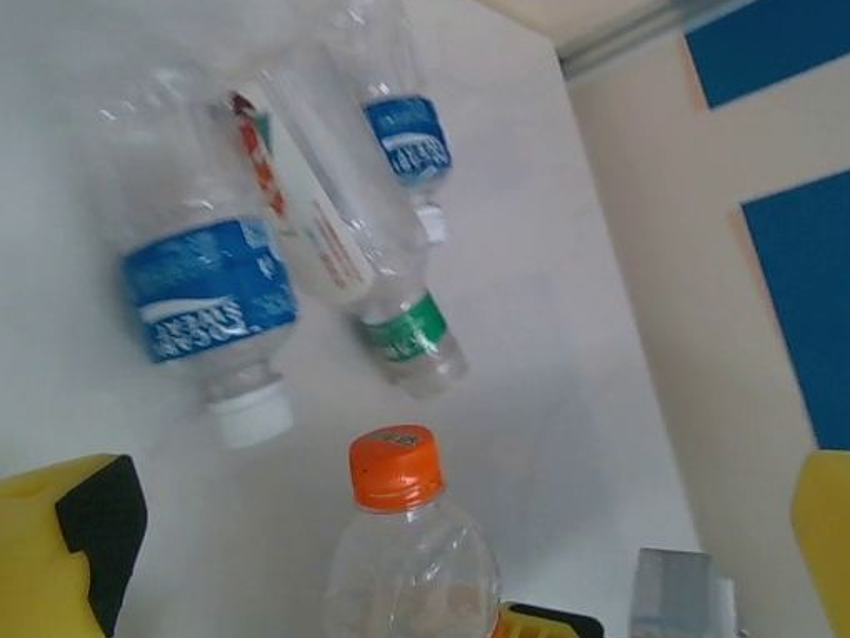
If a printer prints this photo starting from its top edge, which of the smaller blue-label bottle at pixel column 395, row 119 or the orange cap at pixel column 394, row 465 gets printed first?

The smaller blue-label bottle.

Adding atmospheric haze in post, where far objects fade toward gray, which of the green-banded bottle at pixel column 345, row 235 or the orange cap at pixel column 394, row 465 would fade more toward gray?

The green-banded bottle.

